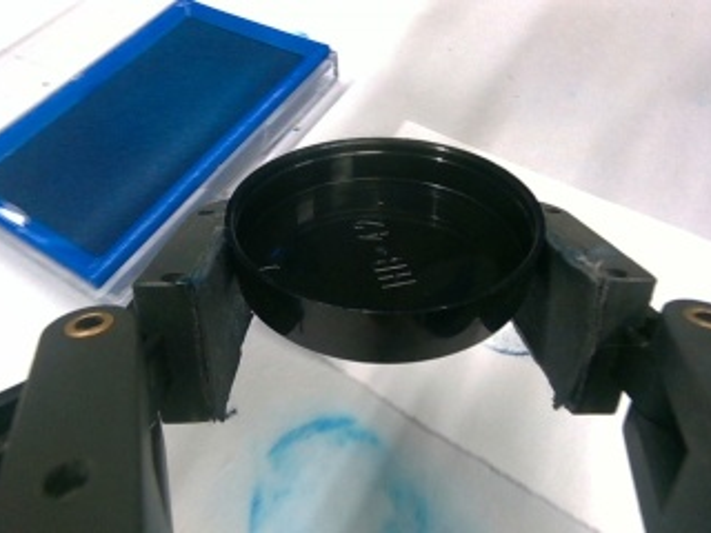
**The point at (401,449) closer than the shallow black cap near (385,260)?
A) Yes
B) No**
B) No

**From where this photo was taken, how far away is the point at (183,209)?
A) 94.7 centimetres
B) 52.8 centimetres
C) 16.4 centimetres
D) 29.5 centimetres**
C) 16.4 centimetres

**Can you tell how far the point at (196,252) is from the camera?
A) 3.7 centimetres
B) 7.9 centimetres**
B) 7.9 centimetres

**What is the distance between the camera and the point at (214,187)?
A) 33.7 centimetres
B) 65.7 centimetres
C) 17.3 centimetres
D) 127.8 centimetres**
C) 17.3 centimetres

**The point at (47,318) is how far from the camera?
A) 15.7 centimetres
B) 7.9 centimetres**
A) 15.7 centimetres

